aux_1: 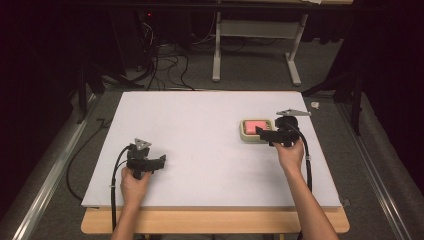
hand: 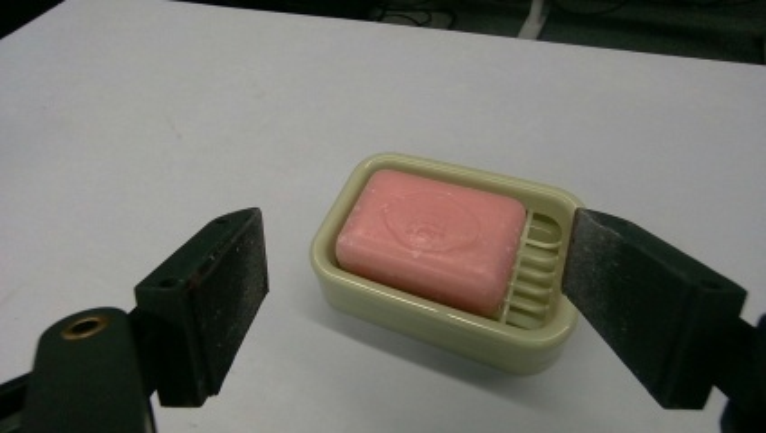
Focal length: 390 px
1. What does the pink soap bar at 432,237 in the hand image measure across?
Roughly 74 millimeters
